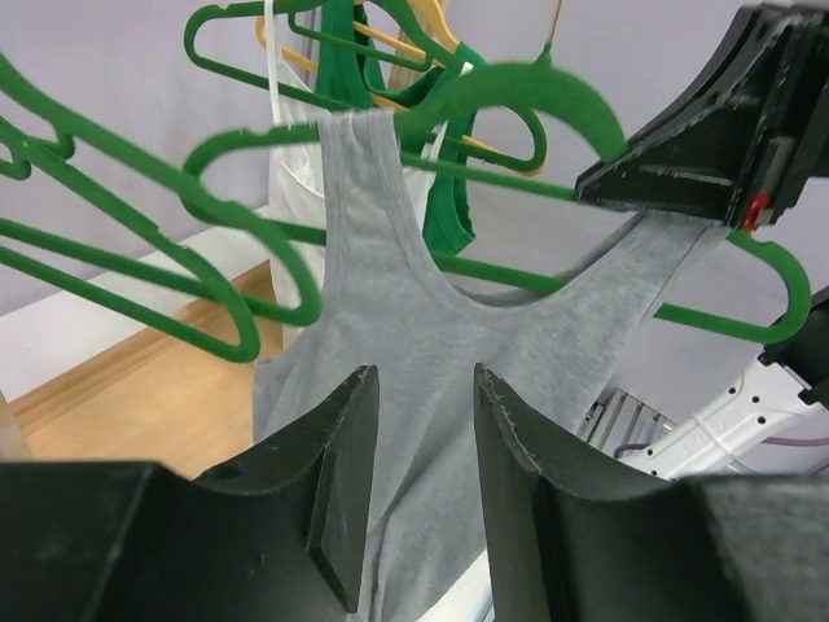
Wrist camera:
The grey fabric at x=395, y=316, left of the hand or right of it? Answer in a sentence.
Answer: Relative to the end effector, the grey fabric falls on the left.
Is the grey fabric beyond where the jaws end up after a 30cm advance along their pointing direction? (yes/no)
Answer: No
